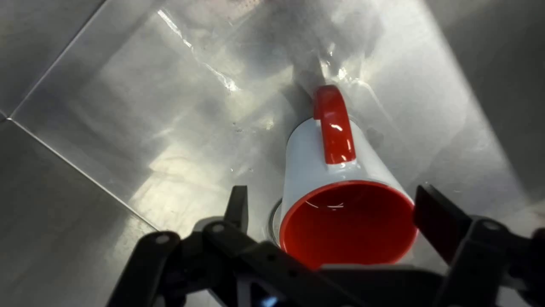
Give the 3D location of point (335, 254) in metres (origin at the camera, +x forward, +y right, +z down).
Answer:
(0.225, 0.045, 0.072)

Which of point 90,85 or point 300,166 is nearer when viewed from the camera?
point 300,166

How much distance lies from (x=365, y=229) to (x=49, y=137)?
28.8 centimetres

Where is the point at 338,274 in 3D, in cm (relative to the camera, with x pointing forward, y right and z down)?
(9.0, 1.9, 3.4)

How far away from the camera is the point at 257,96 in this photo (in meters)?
0.264

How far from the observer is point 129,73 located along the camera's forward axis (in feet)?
0.838

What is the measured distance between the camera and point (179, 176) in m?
0.308

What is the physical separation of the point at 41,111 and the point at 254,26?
0.202 metres

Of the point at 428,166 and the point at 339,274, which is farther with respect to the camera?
the point at 428,166

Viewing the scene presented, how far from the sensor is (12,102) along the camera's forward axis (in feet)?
0.878

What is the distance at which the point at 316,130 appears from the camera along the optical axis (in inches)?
9.31

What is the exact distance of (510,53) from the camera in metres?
0.242

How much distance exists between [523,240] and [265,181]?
220mm

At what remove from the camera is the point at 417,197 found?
0.158m

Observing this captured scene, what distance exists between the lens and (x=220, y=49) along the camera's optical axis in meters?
0.245

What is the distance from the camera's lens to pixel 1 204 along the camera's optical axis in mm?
253

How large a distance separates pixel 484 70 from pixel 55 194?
15.24 inches

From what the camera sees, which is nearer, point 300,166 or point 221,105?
point 300,166

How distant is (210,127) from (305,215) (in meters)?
0.115

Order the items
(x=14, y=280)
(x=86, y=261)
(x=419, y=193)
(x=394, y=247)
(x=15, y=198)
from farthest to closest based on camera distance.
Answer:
(x=86, y=261), (x=15, y=198), (x=14, y=280), (x=394, y=247), (x=419, y=193)

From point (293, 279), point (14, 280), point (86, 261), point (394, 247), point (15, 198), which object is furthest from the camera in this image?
point (86, 261)

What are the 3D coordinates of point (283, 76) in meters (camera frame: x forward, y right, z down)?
(0.255, 0.008, -0.064)

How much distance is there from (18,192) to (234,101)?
0.200 m
